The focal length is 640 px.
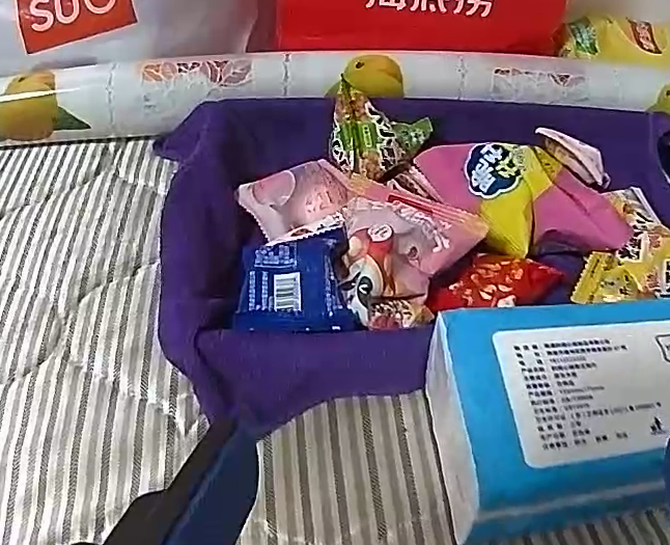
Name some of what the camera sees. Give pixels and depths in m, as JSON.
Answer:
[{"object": "blue tissue pack", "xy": [606, 404], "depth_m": 0.237}, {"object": "snacks", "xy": [429, 214], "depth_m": 0.309}, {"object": "purple cloth tray", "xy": [253, 362], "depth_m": 0.283}]

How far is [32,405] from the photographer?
0.975 ft

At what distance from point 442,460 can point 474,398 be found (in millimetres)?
48

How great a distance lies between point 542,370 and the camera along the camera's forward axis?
24.9 cm

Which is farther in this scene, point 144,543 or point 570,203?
point 570,203

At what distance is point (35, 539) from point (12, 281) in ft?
0.542

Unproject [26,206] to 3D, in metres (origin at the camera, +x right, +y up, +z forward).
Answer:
(-0.213, 0.043, 0.399)

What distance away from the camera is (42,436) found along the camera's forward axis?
0.936ft

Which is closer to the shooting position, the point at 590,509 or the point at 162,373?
the point at 590,509

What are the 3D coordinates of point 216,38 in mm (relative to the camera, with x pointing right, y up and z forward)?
(-94, 173, 453)

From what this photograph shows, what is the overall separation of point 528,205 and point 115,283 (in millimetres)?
240

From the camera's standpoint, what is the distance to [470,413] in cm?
23.7

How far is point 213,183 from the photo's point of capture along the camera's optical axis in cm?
36.2

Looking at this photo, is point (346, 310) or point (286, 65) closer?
point (346, 310)

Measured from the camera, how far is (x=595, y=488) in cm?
22.7

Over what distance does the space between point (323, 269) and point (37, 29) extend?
287 millimetres

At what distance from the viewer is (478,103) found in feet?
1.433

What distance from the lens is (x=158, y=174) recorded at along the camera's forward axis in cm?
42.6
